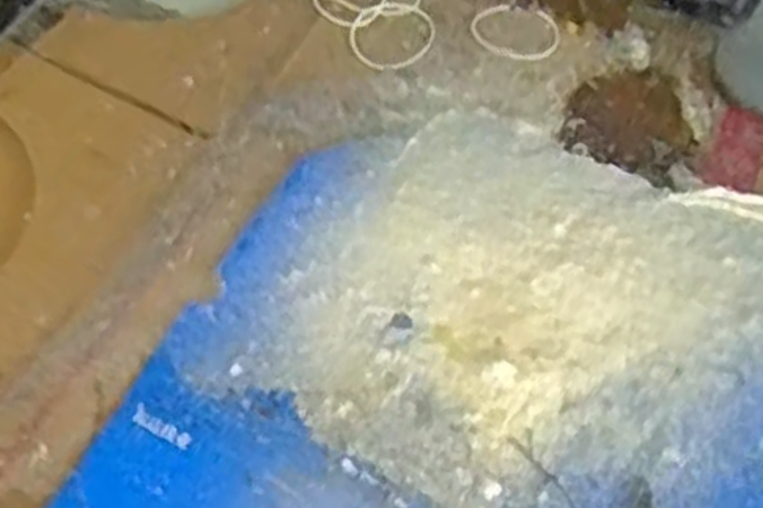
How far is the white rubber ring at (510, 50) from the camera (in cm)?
60.6
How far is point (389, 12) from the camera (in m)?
0.594
